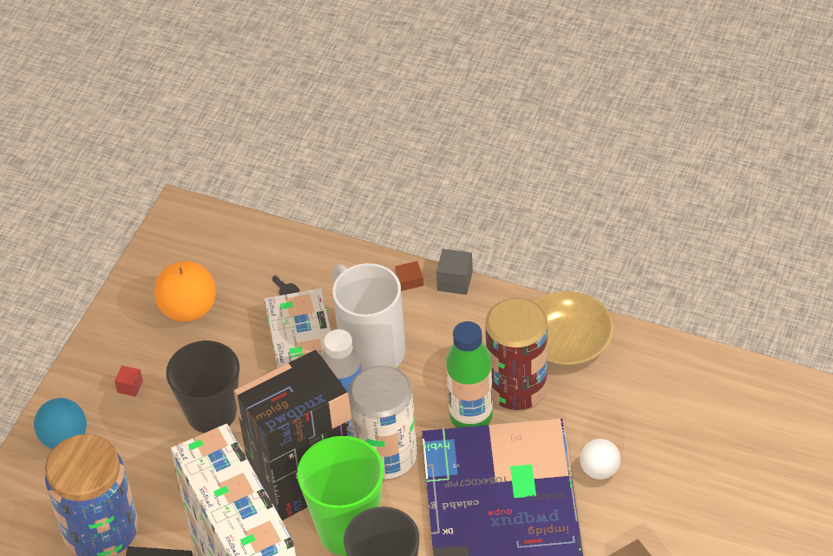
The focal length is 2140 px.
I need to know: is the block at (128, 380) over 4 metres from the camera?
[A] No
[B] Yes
[A] No
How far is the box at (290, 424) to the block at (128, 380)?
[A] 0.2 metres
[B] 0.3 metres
[B] 0.3 metres
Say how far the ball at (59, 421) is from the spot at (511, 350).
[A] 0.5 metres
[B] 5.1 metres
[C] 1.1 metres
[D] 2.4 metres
[A] 0.5 metres
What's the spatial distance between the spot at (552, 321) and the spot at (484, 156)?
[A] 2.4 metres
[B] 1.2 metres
[B] 1.2 metres
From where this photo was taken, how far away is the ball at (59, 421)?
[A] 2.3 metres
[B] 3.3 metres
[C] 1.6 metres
[A] 2.3 metres
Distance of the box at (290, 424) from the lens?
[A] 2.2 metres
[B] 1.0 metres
[A] 2.2 metres
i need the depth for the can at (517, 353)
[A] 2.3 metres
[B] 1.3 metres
[A] 2.3 metres
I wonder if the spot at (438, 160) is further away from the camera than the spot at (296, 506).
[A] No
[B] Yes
[B] Yes
